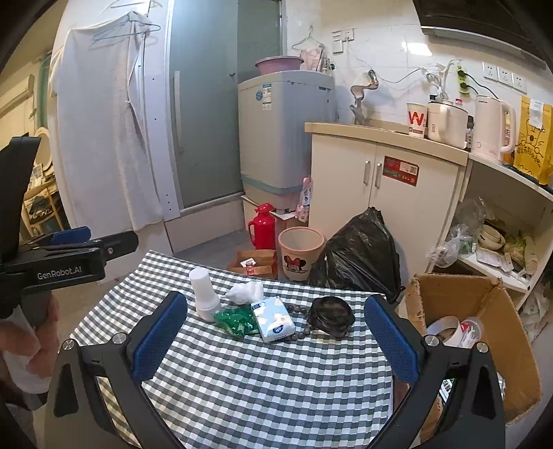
Suppose a depth sensor's output is colored so far things are bright and near things are dark. Which of the soft tissue pack or the red flask shows up darker?
Answer: the soft tissue pack
Pushing a blind up over this picture from the bottom, which disappears first: the soft tissue pack or the red flask?
Answer: the soft tissue pack
Which wording, farther from or closer to, turns 'the red flask is ___ the lens than the soft tissue pack' into a correct statement?
Answer: farther from
